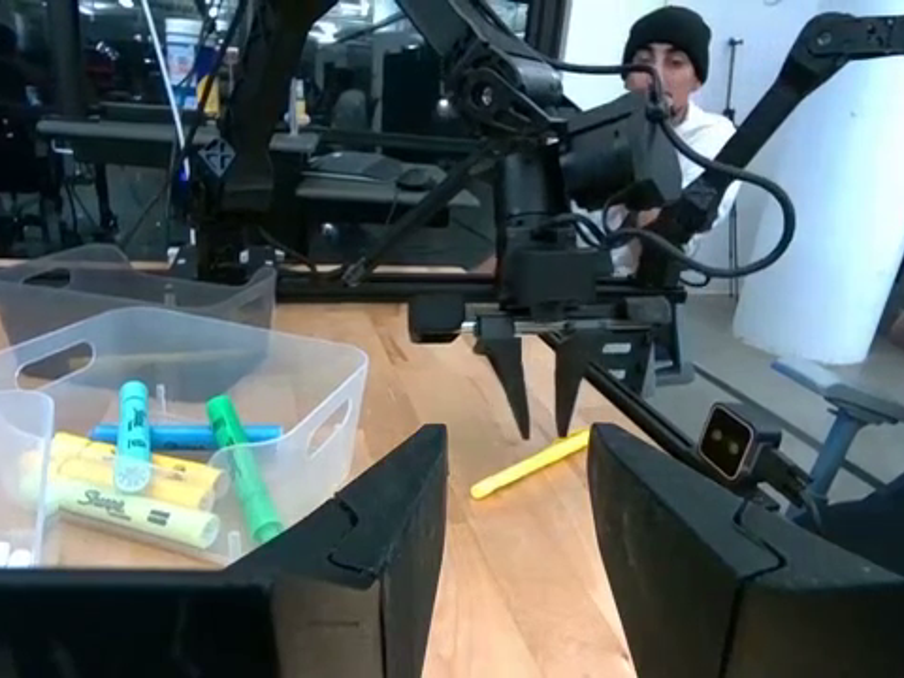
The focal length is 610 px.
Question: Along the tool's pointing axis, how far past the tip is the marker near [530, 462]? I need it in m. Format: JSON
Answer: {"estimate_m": 0.293}

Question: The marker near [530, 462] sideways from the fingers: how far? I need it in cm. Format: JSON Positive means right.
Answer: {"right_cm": 3.5}

